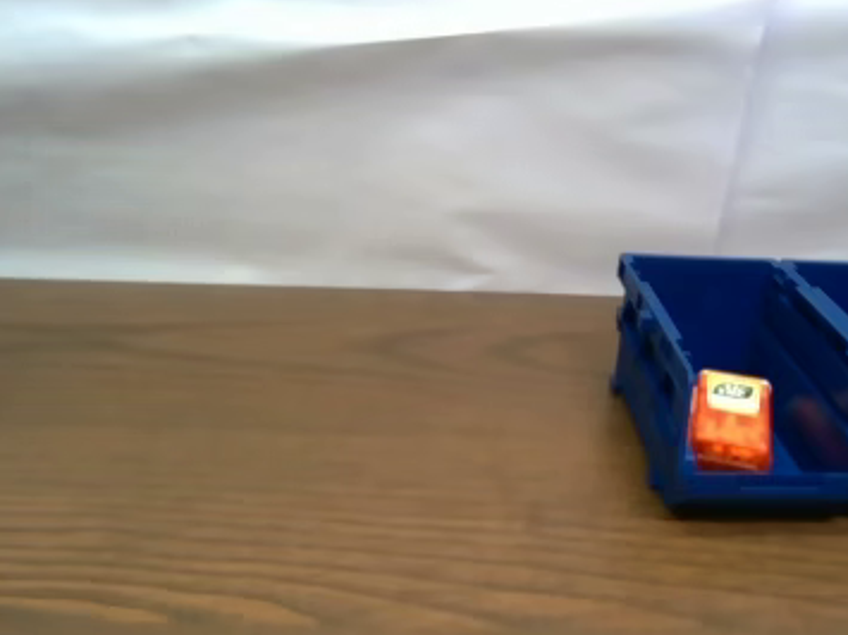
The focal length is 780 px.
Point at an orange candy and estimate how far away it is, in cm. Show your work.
Location: (729, 402)
Opposite edges: (691, 419), (770, 422)
Apparent span = √((770 − 691)² + (422 − 419)²) = 79 px
True span ≈ 3.9 cm
Distance from the camera = focal length × true span / apparent span = 780 × 3.9 / 79 = 38.5 cm
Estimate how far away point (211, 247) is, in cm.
60.4
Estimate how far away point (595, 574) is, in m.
0.356
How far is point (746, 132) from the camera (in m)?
0.548
